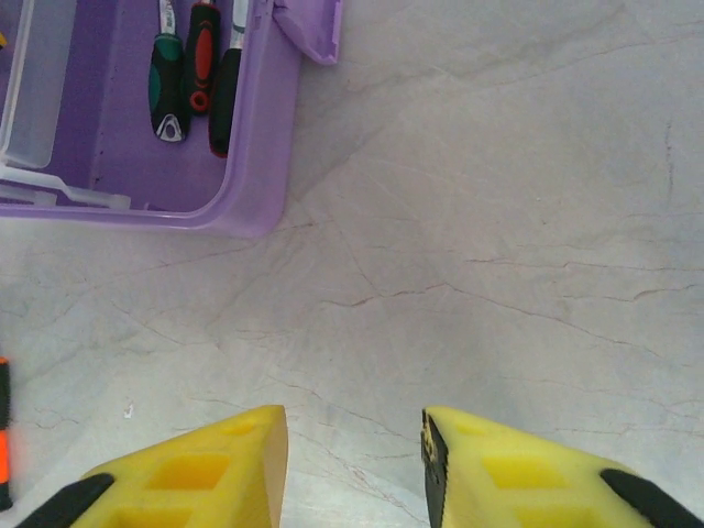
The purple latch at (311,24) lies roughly twenty-two centimetres from the fingertips.
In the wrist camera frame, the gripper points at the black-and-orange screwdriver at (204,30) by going up.
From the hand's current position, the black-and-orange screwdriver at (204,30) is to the left.
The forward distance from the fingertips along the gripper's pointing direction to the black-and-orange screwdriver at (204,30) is twenty-three centimetres.
